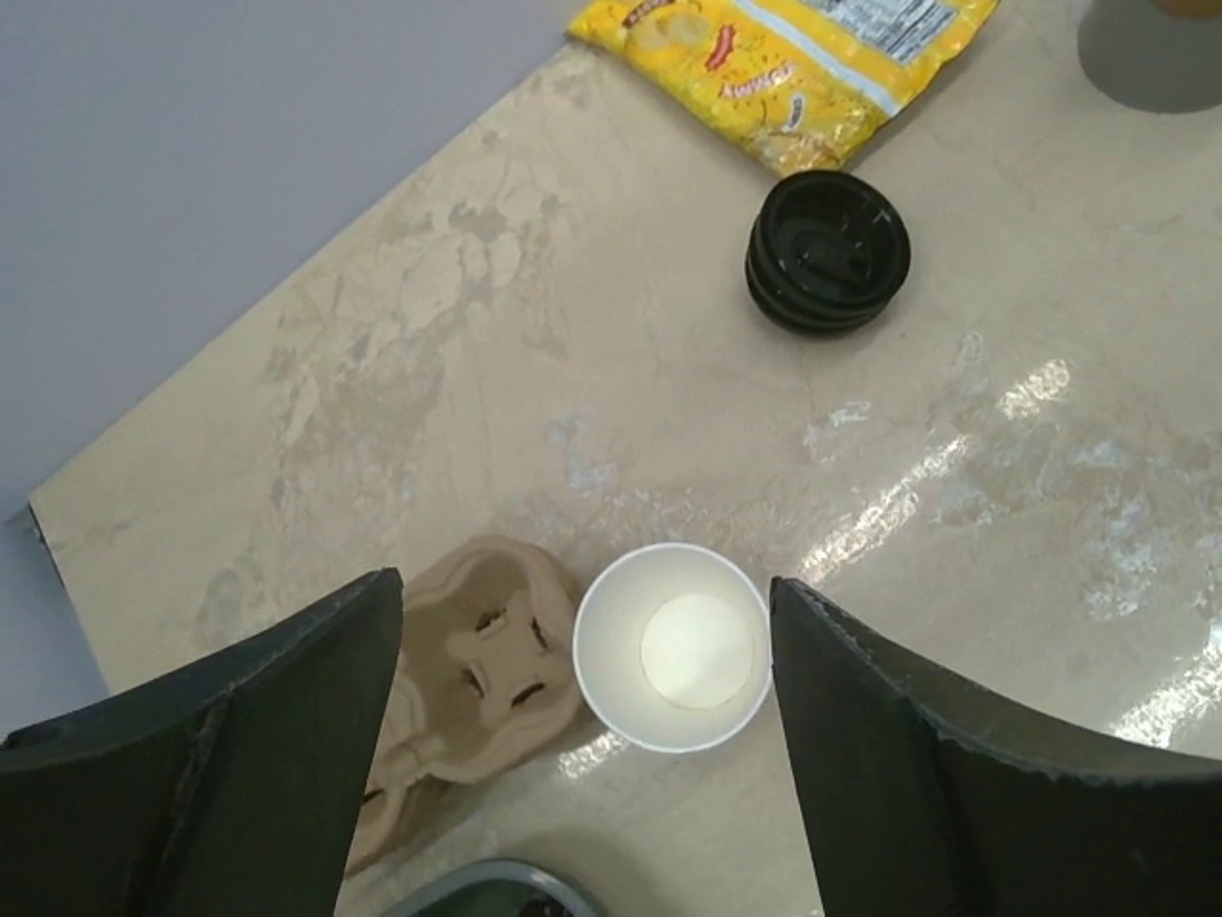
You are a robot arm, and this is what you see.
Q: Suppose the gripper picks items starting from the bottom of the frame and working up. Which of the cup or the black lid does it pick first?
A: the cup
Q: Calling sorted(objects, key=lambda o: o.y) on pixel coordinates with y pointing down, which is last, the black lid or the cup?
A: the cup
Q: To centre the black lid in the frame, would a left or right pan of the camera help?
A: right
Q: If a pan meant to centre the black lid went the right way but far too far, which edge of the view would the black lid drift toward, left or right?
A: left
